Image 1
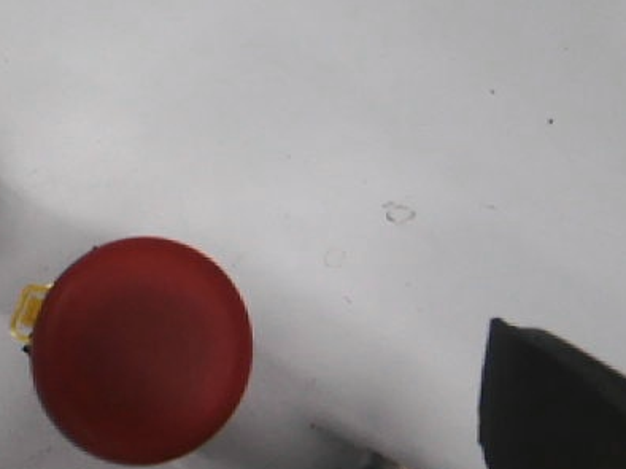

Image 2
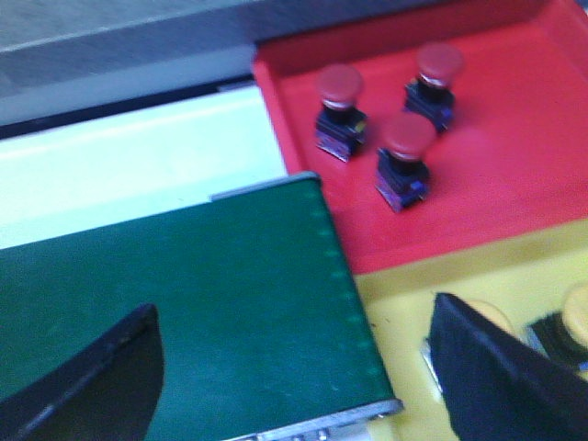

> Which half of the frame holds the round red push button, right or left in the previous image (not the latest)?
left
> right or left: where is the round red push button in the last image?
right
